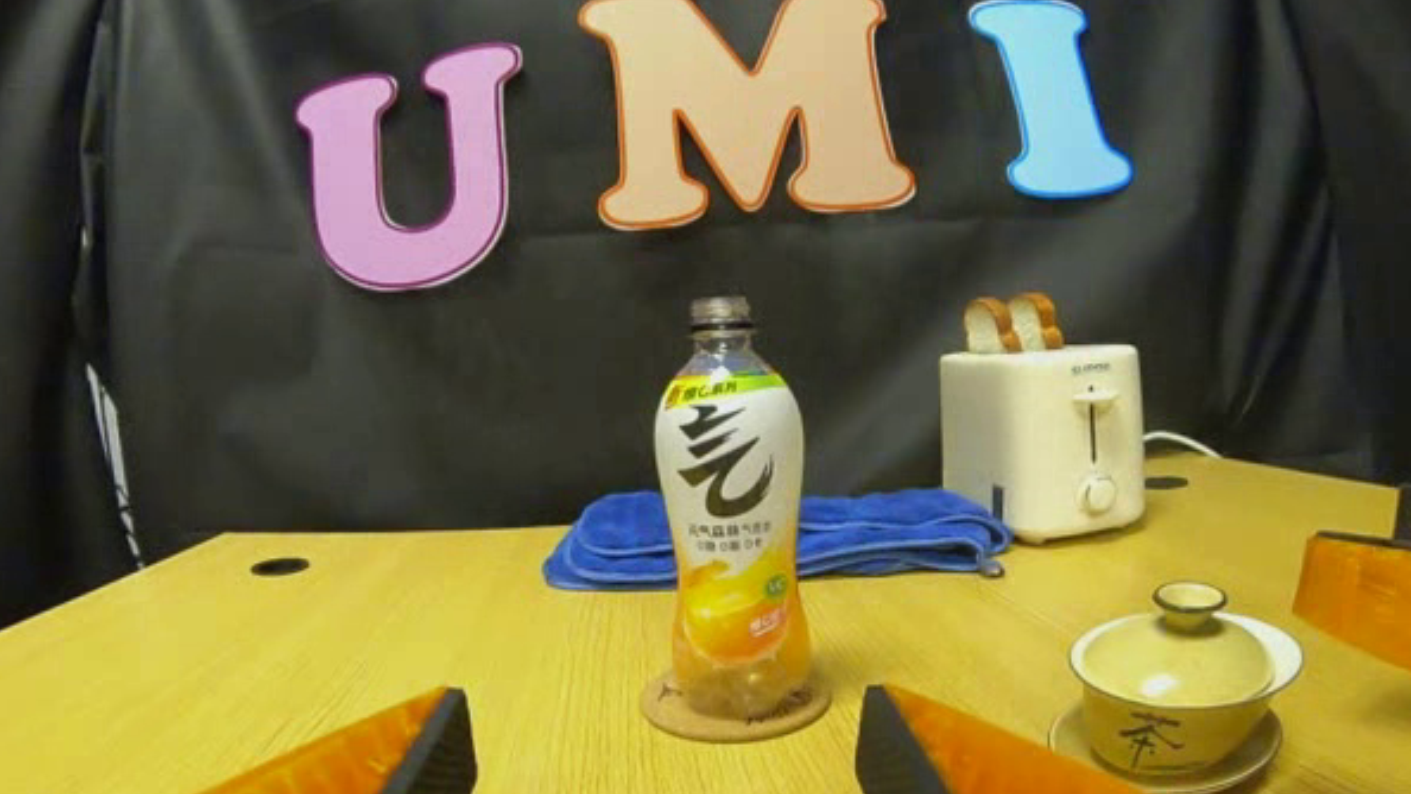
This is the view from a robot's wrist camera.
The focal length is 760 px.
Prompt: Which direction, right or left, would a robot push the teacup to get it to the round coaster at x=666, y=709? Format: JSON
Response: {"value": "left"}

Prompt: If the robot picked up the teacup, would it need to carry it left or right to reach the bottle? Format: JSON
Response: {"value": "left"}

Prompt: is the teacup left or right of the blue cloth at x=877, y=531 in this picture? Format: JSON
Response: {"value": "right"}

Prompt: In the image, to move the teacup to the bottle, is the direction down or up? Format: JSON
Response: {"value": "up"}

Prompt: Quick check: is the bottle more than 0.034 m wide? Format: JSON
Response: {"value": true}

